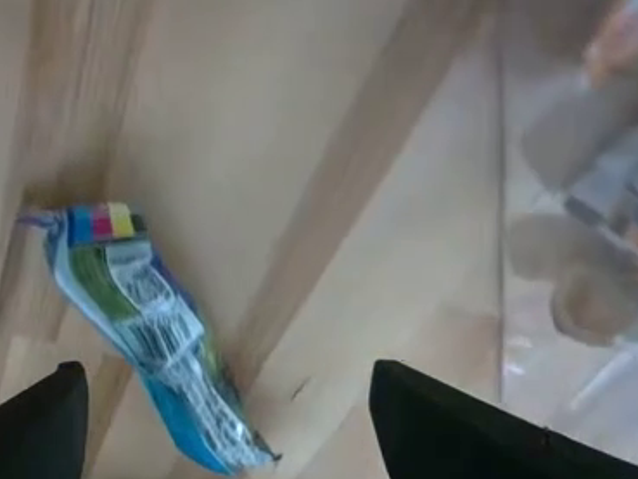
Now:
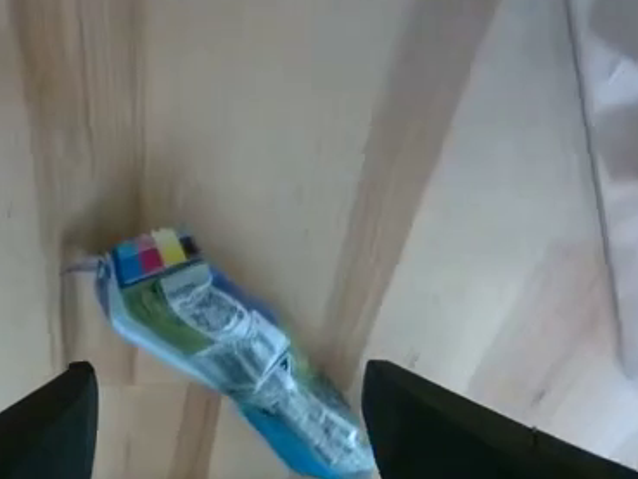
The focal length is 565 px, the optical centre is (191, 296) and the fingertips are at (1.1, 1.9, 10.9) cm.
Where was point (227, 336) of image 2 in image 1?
[151, 311]
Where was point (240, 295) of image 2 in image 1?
[170, 278]
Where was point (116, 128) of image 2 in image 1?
[99, 109]
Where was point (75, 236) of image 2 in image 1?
[36, 191]
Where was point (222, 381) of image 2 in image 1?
[137, 352]
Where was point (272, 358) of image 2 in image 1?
[186, 342]
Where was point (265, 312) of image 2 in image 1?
[189, 299]
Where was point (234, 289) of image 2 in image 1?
[166, 272]
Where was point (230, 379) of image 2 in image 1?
[145, 352]
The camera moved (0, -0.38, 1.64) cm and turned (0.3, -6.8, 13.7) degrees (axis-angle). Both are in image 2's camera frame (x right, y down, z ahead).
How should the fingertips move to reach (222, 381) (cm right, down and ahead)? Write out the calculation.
Match in image 1: (137, 352)
Lens distortion: small
Corrected for the turn = (137, 352) rotated by (-0.3, 6.8, -13.7) degrees = (219, 358)
Disparity in y = 358 - 381 = -23 px
Pixels from centre = 358 - 296 = 62 px
Depth = (focal length * move down - pixels from centre * move ahead) / disparity = (565 * (-0.38) - 62 * 1.64) / (-23) = (-214.7 - 101.68) / (-23) = -316.38 / (-23) = 13.8 cm
Right of the camera = (x - centre x) * depth / focal length = (222 - 191) * 13.8 / 565 = 0.8 cm
Down from the camera = (y - centre y) * depth / focal length = (381 - 296) * 13.8 / 565 = 2.1 cm
From the fingertips = (right, down, depth) - fingertips = (0.8, 2.1, 13.8) - (1.1, 1.9, 10.9) = (-0.3, 0.2, 2.9) cm
Between the fingers? no
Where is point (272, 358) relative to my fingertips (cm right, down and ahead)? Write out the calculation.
Match in image 1: (186, 342)
Lens distortion: small
Corrected for the turn = (186, 342) rotated by (-0.3, 6.8, -13.7) degrees = (264, 337)
Disparity in y = 337 - 358 = -21 px
Pixels from centre = 337 - 296 = 41 px
Depth = (focal length * move down - pixels from centre * move ahead) / disparity = (565 * (-0.38) - 41 * 1.64) / (-21) = (-214.7 - 67.24) / (-21) = -281.94 / (-21) = 13.4 cm
Right of the camera = (x - centre x) * depth / focal length = (272 - 191) * 13.4 / 565 = 1.9 cm
Down from the camera = (y - centre y) * depth / focal length = (358 - 296) * 13.4 / 565 = 1.5 cm
From the fingertips = (right, down, depth) - fingertips = (1.9, 1.5, 13.4) - (1.1, 1.9, 10.9) = (0.8, -0.4, 2.5) cm
Between the fingers? no
